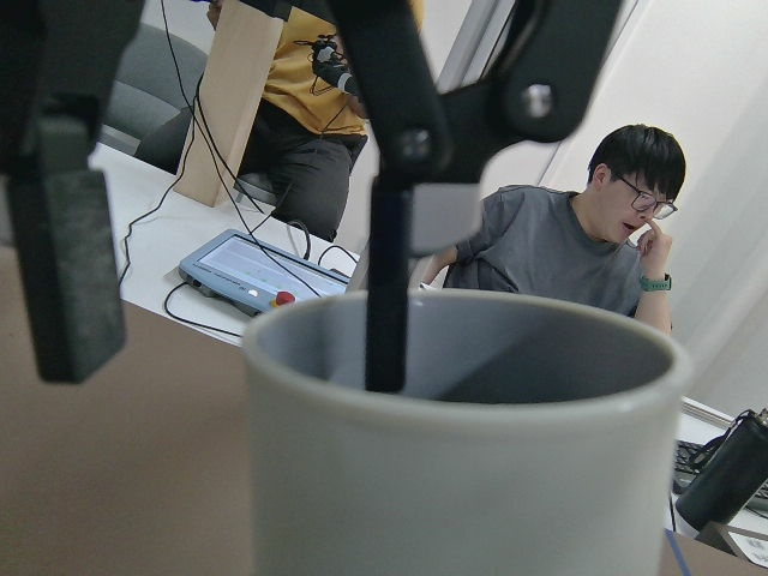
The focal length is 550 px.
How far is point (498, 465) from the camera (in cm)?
8.4
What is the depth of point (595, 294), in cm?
137.2
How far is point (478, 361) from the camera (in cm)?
15.7
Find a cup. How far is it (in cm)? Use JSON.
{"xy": [519, 456], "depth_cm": 8.4}
